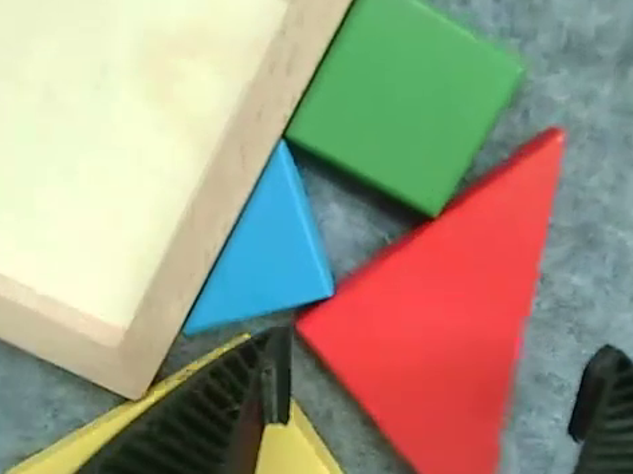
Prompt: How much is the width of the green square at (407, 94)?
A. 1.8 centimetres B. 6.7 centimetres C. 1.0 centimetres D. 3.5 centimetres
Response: D. 3.5 centimetres

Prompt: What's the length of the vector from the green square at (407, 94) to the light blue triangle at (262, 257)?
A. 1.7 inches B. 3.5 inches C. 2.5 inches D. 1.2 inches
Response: A. 1.7 inches

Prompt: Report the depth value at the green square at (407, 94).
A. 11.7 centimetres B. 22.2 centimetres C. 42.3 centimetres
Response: A. 11.7 centimetres

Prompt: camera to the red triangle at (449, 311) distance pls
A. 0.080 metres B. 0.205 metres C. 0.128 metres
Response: C. 0.128 metres

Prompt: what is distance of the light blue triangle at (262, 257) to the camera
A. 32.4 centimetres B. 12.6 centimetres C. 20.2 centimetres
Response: B. 12.6 centimetres

